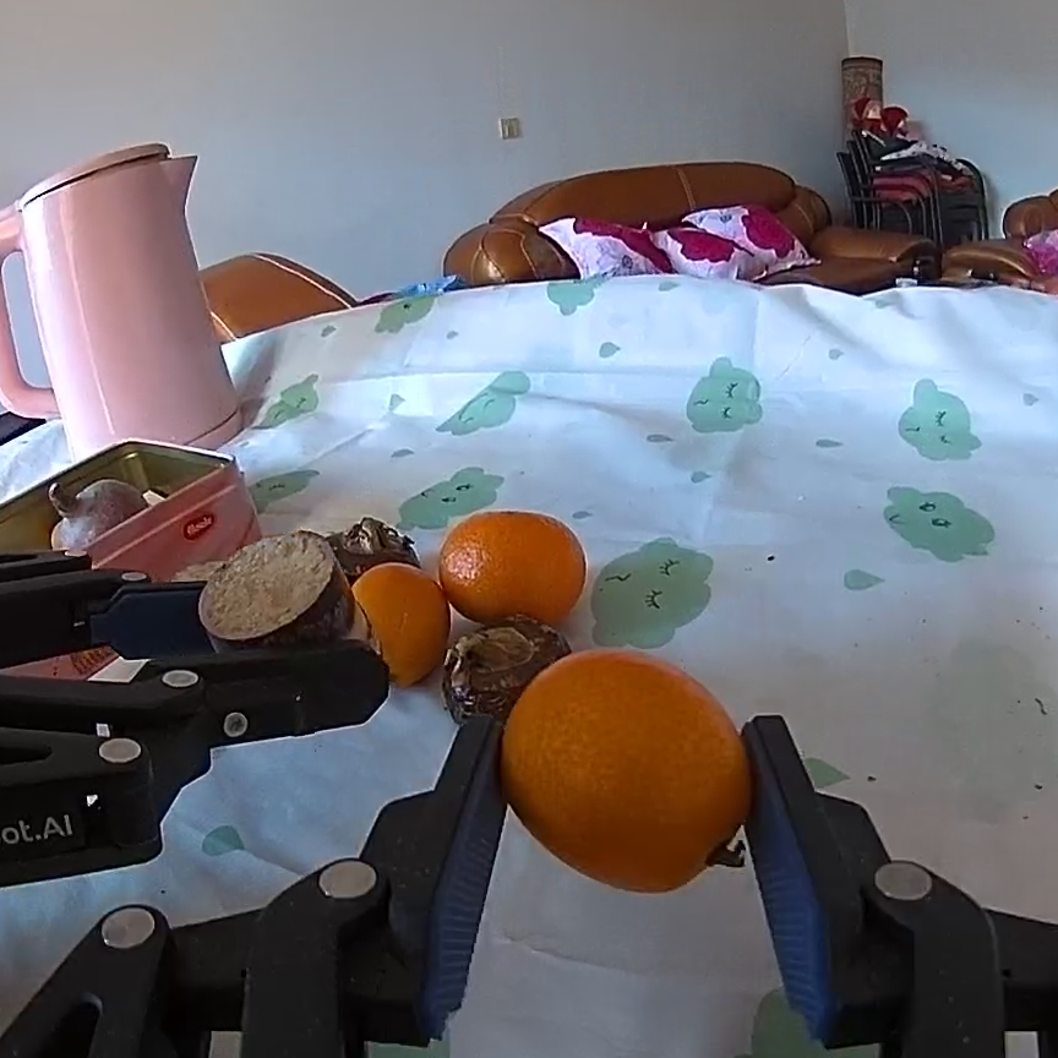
Query: Is the pink kettle at 129,342 the wrong answer to 'which is more to the left in this image, the pink kettle at 129,342 or the orange at 625,768?'
Result: no
Query: If you rotated the image a half turn, which side of the pink kettle at 129,342 would the orange at 625,768 be on, left or right?
Result: left
Query: Is it correct to say that the pink kettle at 129,342 sits farther from the camera than the orange at 625,768?
Result: yes
Query: Suppose the image is rotated 180 degrees. Which of the orange at 625,768 or the pink kettle at 129,342 would end up nearer the bottom edge?
Result: the pink kettle
Query: If the orange at 625,768 were picked up and set down right beside the pink kettle at 129,342, would it have moved mostly away from the camera or toward the camera?
Result: away from the camera
Query: Looking from the bottom of the picture upward, is the pink kettle at 129,342 seen later than the orange at 625,768?
Result: yes
